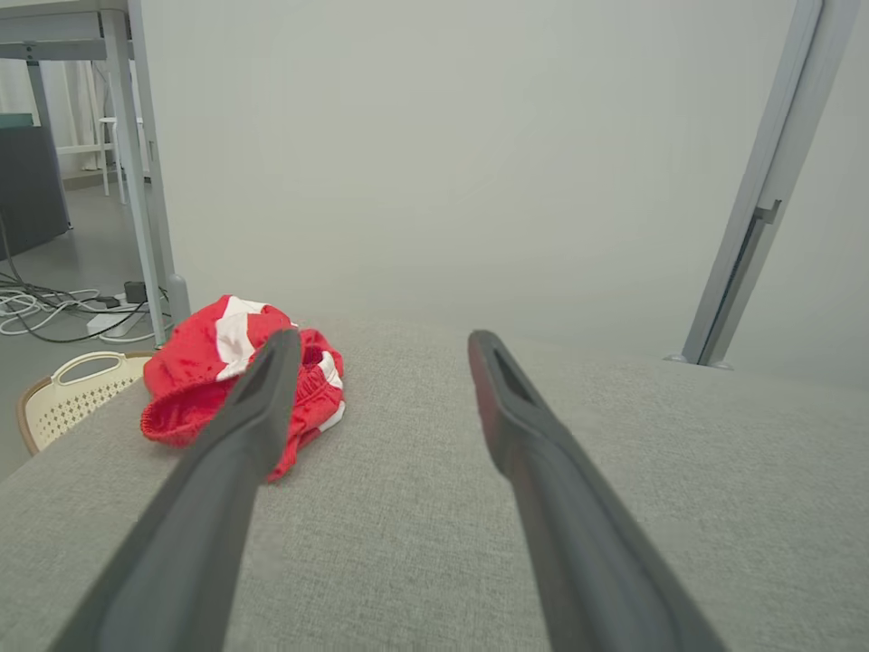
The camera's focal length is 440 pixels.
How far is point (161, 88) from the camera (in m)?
0.776
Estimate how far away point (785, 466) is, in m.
0.294
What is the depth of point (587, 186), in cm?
66.1
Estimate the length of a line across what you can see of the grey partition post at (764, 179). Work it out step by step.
Real span: about 7.0 cm
Edge pixels: (745, 172), (792, 189)
Span in pixels = sqrt((792 - 745)^2 + (189 - 172)^2) = 50 px
